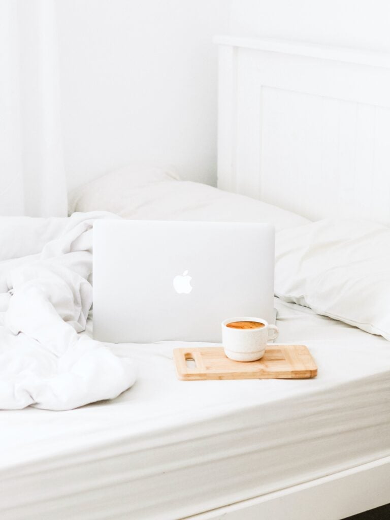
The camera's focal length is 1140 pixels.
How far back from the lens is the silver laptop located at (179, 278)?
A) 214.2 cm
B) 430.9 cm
A)
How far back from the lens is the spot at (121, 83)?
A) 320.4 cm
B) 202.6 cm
A)
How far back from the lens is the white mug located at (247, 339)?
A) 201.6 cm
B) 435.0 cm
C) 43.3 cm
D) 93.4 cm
A)
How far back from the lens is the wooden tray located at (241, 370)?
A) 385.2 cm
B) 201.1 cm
B)
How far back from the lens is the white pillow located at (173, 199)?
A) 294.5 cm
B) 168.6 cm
A)
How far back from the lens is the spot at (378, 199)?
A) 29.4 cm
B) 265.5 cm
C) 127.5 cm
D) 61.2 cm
B)
